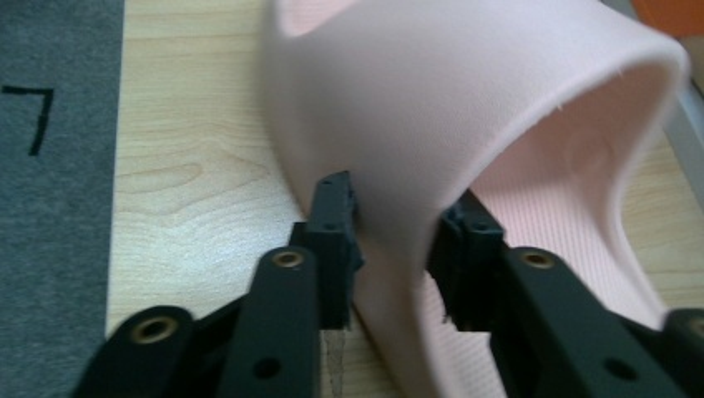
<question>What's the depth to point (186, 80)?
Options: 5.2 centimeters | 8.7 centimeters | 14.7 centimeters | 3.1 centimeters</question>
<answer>14.7 centimeters</answer>
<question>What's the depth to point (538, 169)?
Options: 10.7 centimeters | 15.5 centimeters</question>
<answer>15.5 centimeters</answer>
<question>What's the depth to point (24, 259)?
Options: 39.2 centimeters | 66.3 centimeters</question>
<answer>66.3 centimeters</answer>
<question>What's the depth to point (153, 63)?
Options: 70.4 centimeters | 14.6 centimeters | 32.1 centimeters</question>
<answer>14.6 centimeters</answer>
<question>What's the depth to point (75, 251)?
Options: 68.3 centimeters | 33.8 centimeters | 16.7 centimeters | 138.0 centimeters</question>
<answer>68.3 centimeters</answer>
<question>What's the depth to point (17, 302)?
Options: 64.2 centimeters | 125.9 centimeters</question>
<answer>64.2 centimeters</answer>
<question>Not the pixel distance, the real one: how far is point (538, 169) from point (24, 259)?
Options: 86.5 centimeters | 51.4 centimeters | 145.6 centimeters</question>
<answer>86.5 centimeters</answer>
